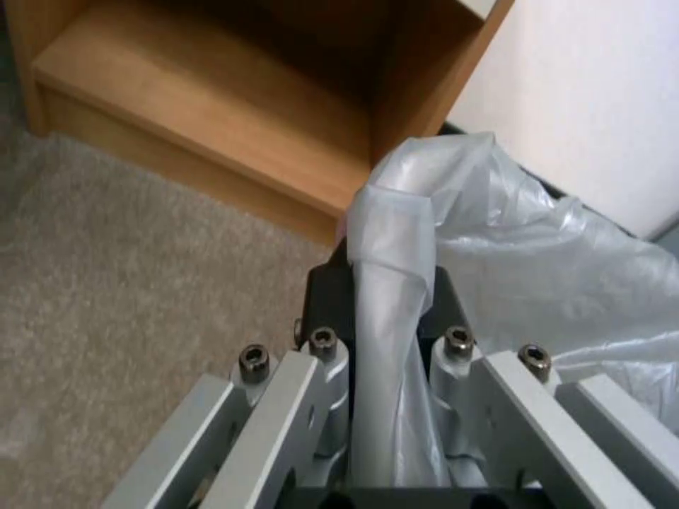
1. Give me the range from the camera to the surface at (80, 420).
Approximately 0.275 m.
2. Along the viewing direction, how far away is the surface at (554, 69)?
About 0.610 m.
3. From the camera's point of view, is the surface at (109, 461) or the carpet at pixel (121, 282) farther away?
The carpet at pixel (121, 282) sits farther back.
